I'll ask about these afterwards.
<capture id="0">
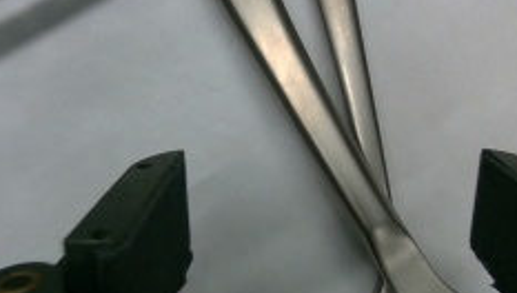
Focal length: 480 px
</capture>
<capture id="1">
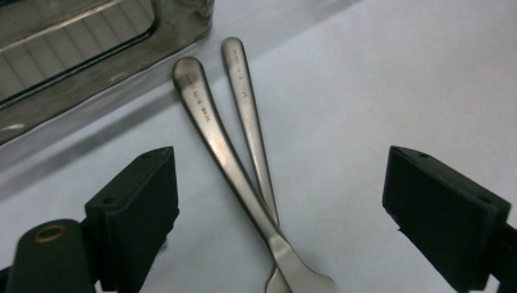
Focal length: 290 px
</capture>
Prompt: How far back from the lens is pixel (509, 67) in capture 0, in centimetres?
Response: 13.4

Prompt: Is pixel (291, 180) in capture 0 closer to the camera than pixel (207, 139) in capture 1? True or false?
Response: true

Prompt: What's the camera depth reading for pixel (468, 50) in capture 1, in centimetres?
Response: 20.1

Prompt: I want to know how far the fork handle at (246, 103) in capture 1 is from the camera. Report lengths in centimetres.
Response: 16.2

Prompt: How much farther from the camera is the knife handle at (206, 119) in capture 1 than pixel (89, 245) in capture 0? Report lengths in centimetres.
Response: 9.0

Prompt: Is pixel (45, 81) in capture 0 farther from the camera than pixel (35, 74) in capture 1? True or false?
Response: false

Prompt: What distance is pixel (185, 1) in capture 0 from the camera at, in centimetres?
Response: 12.7

